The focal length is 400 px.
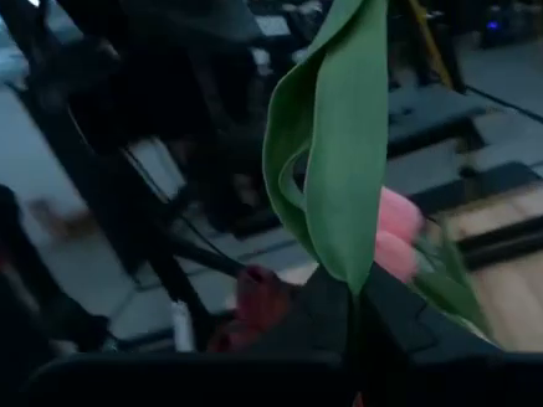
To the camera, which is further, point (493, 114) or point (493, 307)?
point (493, 114)

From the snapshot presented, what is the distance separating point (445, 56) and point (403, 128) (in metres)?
0.351

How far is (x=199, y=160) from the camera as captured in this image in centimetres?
25.3

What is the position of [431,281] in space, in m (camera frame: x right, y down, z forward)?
(0.106, 0.051, 0.256)

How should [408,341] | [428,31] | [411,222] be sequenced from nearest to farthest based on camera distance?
[408,341]
[411,222]
[428,31]

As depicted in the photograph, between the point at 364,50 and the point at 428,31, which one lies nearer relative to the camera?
the point at 364,50

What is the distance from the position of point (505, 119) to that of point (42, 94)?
3.755 meters

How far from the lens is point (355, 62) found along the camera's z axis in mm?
88

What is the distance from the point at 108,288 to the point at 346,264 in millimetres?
3800

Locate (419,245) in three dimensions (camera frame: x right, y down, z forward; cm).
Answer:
(9.5, 2.7, 25.0)

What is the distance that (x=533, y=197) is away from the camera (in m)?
0.712

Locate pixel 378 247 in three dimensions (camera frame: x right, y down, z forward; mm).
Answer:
(62, 25, 225)

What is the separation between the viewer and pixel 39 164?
4.123 meters

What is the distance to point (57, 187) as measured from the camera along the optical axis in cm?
420.5

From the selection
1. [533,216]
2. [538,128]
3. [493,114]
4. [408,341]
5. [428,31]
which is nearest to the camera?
[408,341]

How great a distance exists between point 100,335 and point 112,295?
2.763m

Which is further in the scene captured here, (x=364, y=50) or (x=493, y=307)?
(x=493, y=307)

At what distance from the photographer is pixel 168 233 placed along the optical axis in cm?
68.6

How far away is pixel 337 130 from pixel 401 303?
0.040 meters

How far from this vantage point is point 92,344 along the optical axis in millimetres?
810

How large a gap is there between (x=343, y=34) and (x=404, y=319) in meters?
0.063

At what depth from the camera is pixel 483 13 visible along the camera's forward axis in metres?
4.767

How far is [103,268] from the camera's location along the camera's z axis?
404.3 cm
